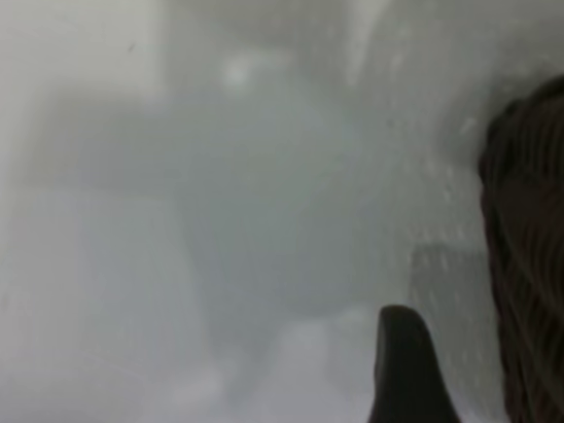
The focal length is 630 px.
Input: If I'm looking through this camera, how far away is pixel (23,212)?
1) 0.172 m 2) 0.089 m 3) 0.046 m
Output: 1)
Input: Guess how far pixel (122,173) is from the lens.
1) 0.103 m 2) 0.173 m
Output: 2)
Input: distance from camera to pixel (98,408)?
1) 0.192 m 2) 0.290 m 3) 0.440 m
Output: 1)
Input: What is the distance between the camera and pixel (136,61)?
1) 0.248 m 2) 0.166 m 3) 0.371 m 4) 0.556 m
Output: 2)
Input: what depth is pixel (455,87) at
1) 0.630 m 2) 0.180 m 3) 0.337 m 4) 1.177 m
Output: 2)
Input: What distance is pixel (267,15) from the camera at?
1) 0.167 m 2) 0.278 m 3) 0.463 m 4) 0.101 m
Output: 1)
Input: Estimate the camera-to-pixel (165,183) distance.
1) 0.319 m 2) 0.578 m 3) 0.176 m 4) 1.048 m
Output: 3)
